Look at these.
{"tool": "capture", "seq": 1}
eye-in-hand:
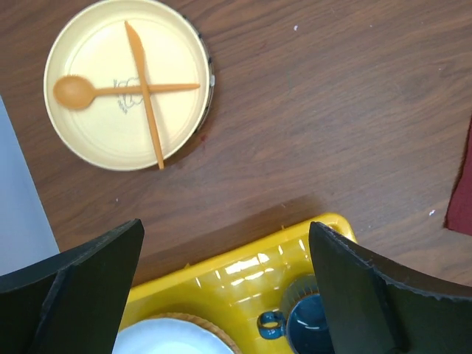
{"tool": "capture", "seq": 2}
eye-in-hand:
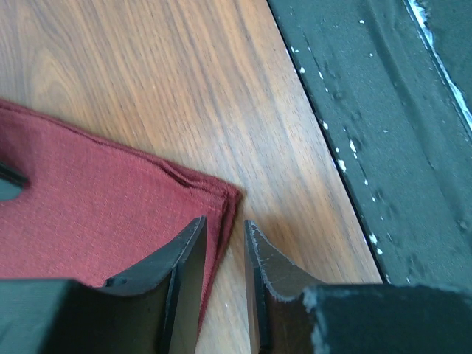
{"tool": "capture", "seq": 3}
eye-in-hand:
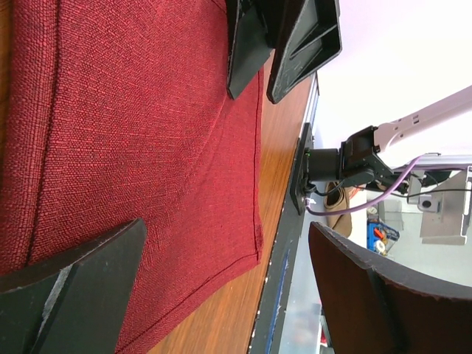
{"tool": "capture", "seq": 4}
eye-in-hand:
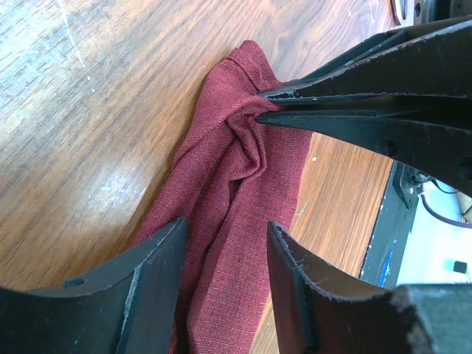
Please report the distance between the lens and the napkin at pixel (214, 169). 16.4 centimeters
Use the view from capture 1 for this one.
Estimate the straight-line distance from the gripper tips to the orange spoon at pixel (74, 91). 31.1 centimeters
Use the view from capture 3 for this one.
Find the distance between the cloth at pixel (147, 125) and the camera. 16.2 centimeters
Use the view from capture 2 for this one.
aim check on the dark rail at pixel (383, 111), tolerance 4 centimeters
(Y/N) N
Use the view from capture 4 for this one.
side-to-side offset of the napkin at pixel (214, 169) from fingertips left 0.7 centimeters
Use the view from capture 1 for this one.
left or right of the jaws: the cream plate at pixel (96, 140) left
